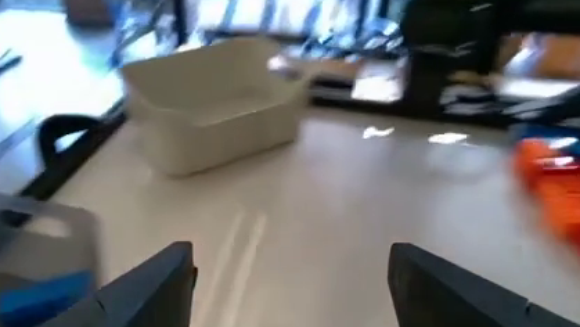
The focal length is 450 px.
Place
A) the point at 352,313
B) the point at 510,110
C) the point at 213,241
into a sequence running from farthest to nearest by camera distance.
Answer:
the point at 510,110
the point at 213,241
the point at 352,313

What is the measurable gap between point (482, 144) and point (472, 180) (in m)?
0.08

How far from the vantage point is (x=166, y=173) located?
1.533ft

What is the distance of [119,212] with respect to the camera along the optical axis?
0.41m

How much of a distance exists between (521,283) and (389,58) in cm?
41.9

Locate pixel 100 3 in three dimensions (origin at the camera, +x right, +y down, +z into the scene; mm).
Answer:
(-1377, -1162, 3176)

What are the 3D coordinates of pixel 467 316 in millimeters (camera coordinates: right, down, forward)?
(28, 25, 74)

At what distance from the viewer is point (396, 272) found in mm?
102

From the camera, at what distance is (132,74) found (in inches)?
19.41

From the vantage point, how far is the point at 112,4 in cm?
310.1

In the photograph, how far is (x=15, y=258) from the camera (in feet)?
1.09

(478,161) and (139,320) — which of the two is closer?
(139,320)

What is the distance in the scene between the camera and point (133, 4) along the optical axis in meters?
3.03

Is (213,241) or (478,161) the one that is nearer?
(213,241)

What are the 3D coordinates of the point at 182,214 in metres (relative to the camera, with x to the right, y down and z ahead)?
(-0.103, 0.048, 0.418)

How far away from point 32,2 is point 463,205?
3724 mm

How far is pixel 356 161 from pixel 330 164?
0.099ft

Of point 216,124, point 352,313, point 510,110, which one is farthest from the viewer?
point 510,110

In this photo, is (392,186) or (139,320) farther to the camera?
(392,186)

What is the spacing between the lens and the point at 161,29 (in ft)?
9.76

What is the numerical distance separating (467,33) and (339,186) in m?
0.22

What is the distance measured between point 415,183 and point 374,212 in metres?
0.07

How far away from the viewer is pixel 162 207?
424mm
